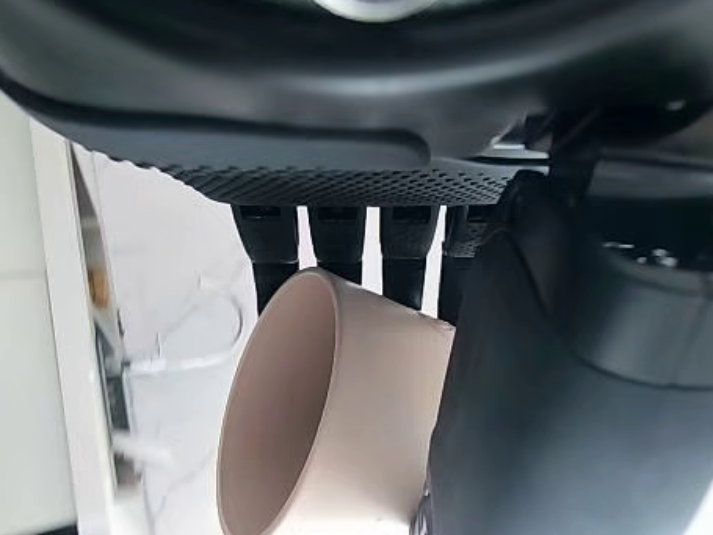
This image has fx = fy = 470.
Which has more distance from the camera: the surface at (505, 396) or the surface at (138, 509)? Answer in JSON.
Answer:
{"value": "surface at (138, 509)"}
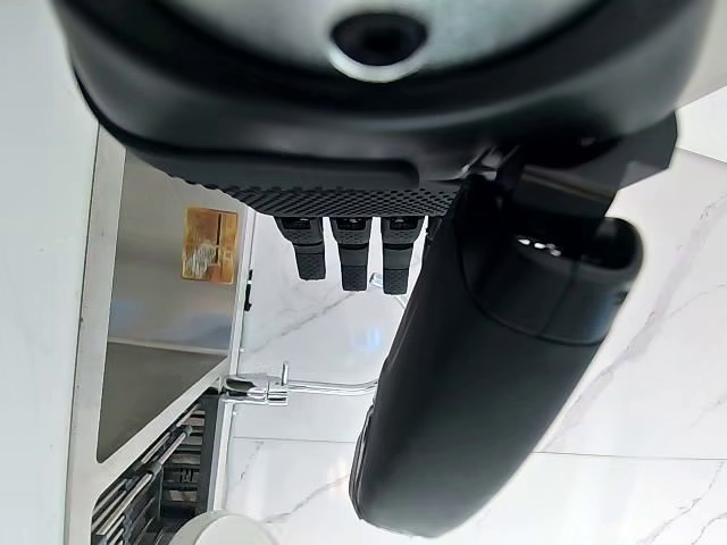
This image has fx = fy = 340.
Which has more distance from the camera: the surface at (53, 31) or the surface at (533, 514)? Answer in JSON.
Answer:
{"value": "surface at (533, 514)"}
